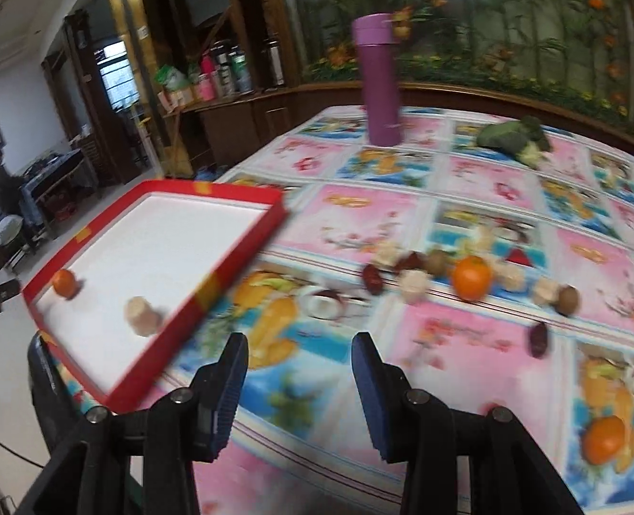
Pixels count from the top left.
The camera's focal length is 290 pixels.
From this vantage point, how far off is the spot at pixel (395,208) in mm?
308 mm
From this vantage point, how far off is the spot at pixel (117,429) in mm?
58 mm
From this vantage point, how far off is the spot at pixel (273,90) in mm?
1402 mm
